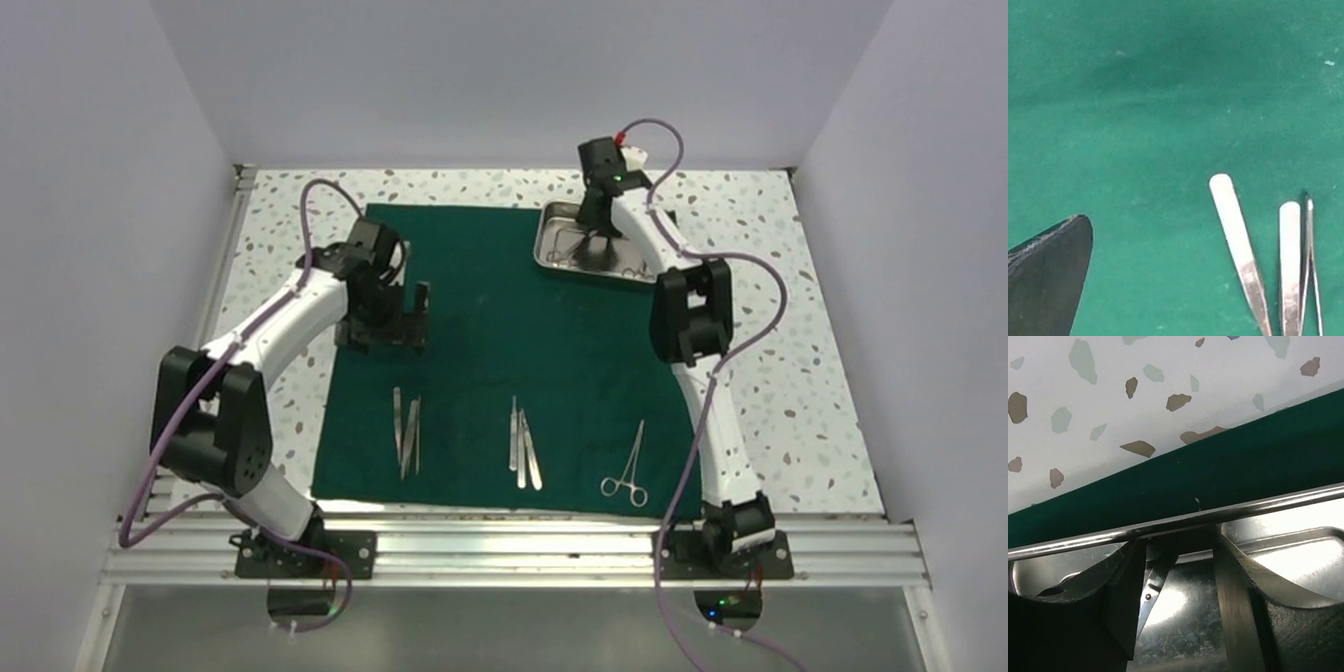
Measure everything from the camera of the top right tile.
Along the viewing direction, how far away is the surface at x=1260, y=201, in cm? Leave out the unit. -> 23.1
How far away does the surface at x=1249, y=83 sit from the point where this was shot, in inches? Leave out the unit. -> 7.8
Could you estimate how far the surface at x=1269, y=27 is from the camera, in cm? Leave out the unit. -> 18.4
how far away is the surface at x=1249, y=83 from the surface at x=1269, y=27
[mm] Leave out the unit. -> 25
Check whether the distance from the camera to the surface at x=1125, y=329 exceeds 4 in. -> yes
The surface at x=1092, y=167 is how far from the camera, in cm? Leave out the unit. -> 22.2
